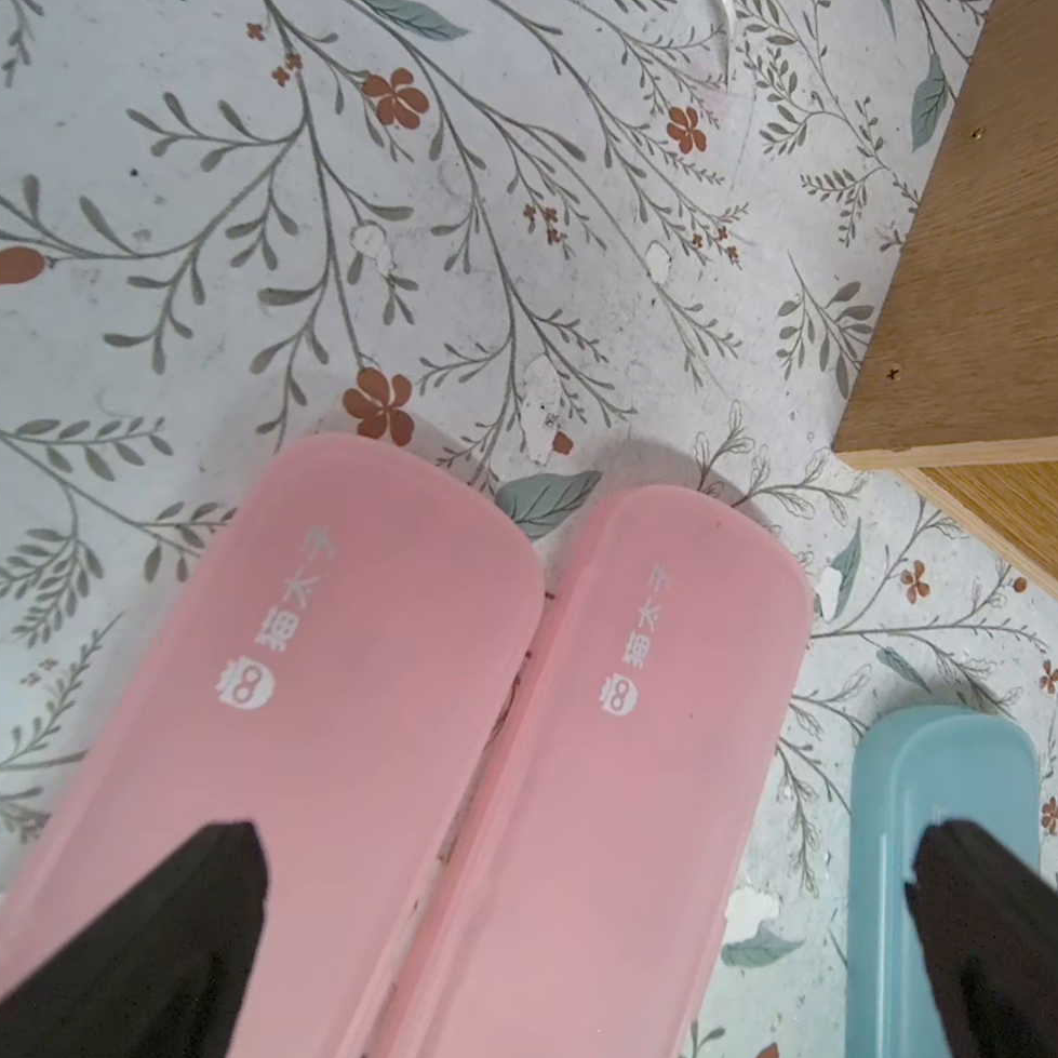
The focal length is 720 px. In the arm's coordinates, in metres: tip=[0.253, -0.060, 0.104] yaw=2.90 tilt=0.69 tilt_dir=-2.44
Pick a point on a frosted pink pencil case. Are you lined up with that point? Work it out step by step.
Frosted pink pencil case: pixel (316, 696)
Going straight down, the gripper lands at: (454, 702)
Gap right in the picture ~ -0.030 m
Gap up in the picture ~ 0.005 m
Picture right, in the arm's axes = (cos(yaw), sin(yaw)) = (cos(2.90), sin(2.90)) = (-0.971, 0.239)
Picture up, in the arm's axes = (-sin(yaw), cos(yaw)) = (-0.239, -0.971)
Move = gap right * picture right + gap up * picture up = -0.030 * (-0.971, 0.239) + 0.005 * (-0.239, -0.971) = (0.028, -0.012) m
New position = tip + move = (0.253, -0.060) + (0.028, -0.012) = (0.281, -0.072) m
Length of the move = sqrt(0.028**2 + (-0.012)**2) = 0.030 m
Lined up (within 0.02 m)? 0.030 >= 0.02, so no
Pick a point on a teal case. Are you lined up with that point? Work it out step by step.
Teal case: pixel (942, 764)
Going straight down, the gripper lands at: (454, 702)
Gap right in the picture ~ 0.164 m
Gap up in the picture ~ -0.038 m
Picture right, in the arm's axes = (cos(yaw), sin(yaw)) = (cos(2.90), sin(2.90)) = (-0.971, 0.239)
Picture up, in the arm's axes = (-sin(yaw), cos(yaw)) = (-0.239, -0.971)
Move = gap right * picture right + gap up * picture up = 0.164 * (-0.971, 0.239) + (-0.038) * (-0.239, -0.971) = (-0.150, 0.076) m
New position = tip + move = (0.253, -0.060) + (-0.150, 0.076) = (0.103, 0.016) m
Length of the move = sqrt((-0.150)**2 + 0.076**2) = 0.168 m
Lined up (within 0.02 m)? 0.168 >= 0.02, so no
